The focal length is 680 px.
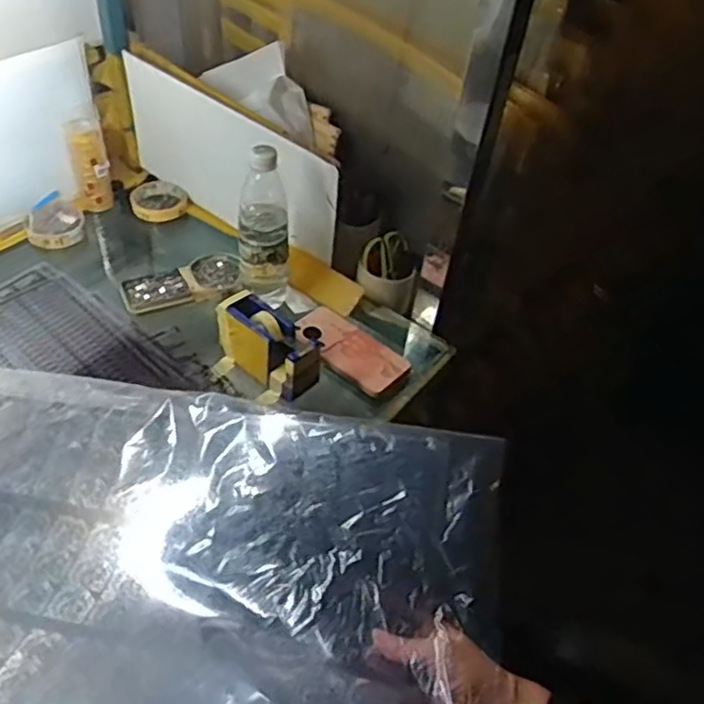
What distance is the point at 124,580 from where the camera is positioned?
62.0 centimetres

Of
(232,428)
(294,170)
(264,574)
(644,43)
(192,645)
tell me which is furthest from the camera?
(644,43)

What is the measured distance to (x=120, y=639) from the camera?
1.843 feet

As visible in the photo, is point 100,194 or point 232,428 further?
point 100,194

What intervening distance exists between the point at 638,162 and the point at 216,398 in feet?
3.211

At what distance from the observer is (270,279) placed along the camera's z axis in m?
0.906

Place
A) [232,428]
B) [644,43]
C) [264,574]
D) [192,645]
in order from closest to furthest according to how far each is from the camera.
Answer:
1. [192,645]
2. [264,574]
3. [232,428]
4. [644,43]

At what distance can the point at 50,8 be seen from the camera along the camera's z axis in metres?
0.977

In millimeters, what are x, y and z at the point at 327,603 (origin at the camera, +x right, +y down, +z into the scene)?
(-20, 209, 567)

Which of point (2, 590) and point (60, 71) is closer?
point (2, 590)

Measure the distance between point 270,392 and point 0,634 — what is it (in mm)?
382

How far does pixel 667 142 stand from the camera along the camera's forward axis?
3.890 feet

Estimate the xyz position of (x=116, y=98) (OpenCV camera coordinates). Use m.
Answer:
(-0.375, -0.404, 1.085)

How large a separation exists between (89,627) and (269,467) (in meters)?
0.200

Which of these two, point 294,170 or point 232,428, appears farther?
point 294,170

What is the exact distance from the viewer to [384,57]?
3.050 feet

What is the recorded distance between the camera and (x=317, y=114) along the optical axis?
1024 millimetres

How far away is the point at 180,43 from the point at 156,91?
0.251 meters

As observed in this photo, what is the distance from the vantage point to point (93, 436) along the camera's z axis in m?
0.705

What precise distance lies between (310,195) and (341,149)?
0.156 meters

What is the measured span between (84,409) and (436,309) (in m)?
0.474

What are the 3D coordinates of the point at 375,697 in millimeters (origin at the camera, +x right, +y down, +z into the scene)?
(17, 252, 496)

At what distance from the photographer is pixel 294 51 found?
1.042m
